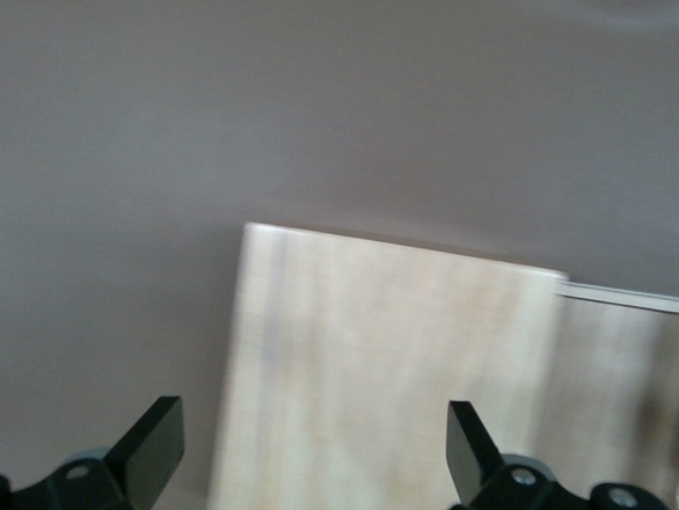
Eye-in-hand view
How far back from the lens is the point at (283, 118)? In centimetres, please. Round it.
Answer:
about 60 centimetres
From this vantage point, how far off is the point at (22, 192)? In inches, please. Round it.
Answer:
about 27 inches
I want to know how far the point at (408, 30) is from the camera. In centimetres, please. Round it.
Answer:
about 56 centimetres
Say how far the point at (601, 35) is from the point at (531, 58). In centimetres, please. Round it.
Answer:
about 8 centimetres
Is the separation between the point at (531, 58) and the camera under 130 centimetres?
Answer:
yes
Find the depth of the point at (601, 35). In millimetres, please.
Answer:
about 525 millimetres
